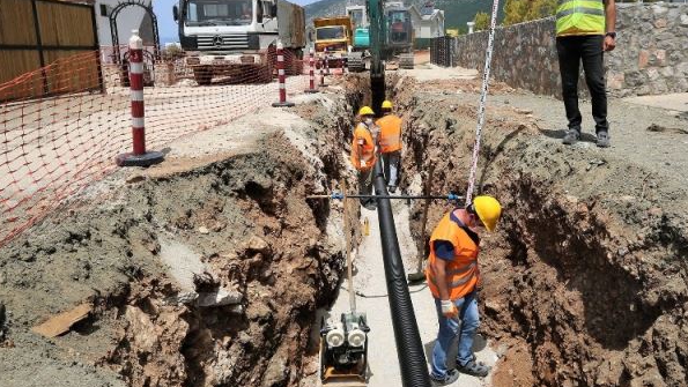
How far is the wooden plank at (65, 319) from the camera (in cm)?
277.7
